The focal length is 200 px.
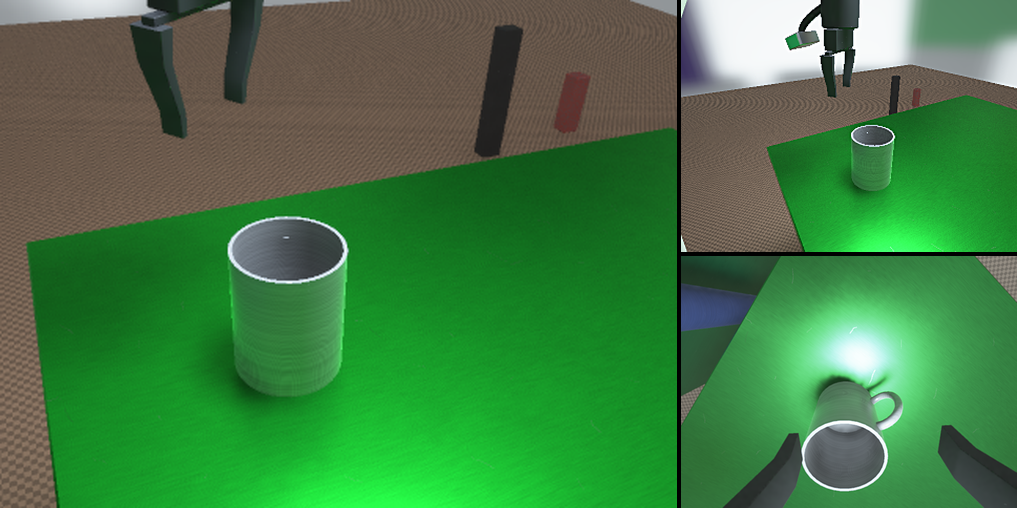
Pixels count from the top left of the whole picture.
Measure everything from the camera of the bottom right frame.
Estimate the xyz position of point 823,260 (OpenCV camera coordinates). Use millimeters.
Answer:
(-32, -151, 246)

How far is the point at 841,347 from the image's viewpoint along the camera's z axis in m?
0.28

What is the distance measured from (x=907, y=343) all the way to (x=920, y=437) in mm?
162

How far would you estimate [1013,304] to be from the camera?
264 mm

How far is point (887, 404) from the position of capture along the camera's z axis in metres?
0.31

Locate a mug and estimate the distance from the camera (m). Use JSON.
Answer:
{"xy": [848, 444], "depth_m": 0.297}

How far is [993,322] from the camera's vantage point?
0.27m

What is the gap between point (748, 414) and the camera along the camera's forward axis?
0.32 m

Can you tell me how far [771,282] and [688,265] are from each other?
0.49 meters

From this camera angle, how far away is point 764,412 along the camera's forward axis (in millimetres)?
317

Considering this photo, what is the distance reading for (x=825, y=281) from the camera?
25.4cm

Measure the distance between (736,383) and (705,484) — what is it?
0.22 meters

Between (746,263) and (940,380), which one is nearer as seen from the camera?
(940,380)

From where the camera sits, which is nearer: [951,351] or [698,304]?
[951,351]

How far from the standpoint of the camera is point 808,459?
0.22 meters

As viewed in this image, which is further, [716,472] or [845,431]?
[716,472]

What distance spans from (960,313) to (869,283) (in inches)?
5.07

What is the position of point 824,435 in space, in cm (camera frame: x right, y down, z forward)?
(-3.6, 7.9, 29.5)
